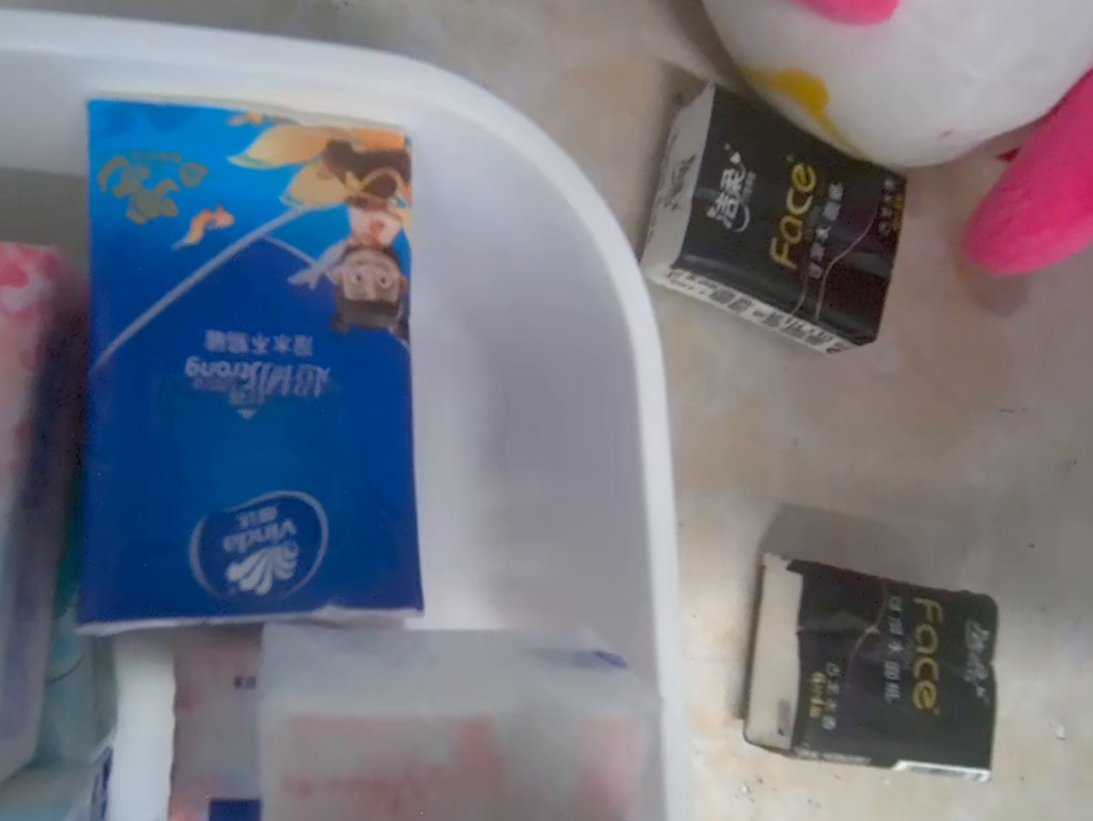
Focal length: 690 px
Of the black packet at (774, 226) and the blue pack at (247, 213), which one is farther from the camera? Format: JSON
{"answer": "black packet"}
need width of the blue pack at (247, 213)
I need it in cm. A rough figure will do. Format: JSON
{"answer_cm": 5}
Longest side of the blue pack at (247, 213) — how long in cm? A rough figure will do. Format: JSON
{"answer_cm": 7}
